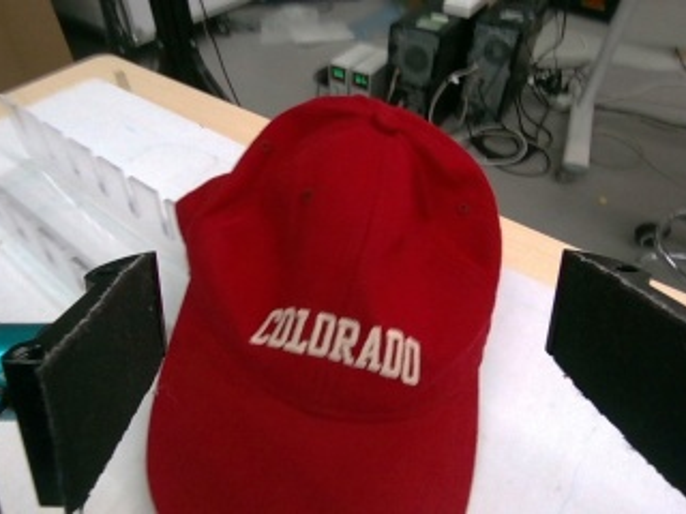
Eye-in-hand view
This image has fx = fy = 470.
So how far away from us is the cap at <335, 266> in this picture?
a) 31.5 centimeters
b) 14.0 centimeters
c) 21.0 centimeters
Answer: c
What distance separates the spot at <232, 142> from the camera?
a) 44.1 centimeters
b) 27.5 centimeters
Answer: a
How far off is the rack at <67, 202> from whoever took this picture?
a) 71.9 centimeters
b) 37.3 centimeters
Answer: b
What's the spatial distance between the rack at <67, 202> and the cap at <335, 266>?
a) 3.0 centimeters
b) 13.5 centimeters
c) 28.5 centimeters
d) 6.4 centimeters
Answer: c
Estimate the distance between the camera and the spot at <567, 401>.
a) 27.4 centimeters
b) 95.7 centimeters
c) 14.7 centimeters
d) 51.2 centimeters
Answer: a
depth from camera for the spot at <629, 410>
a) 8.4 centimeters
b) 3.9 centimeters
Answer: a
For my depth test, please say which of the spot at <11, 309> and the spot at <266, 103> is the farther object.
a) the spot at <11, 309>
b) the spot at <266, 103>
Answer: b
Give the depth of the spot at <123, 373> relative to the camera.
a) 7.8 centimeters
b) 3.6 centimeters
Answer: a
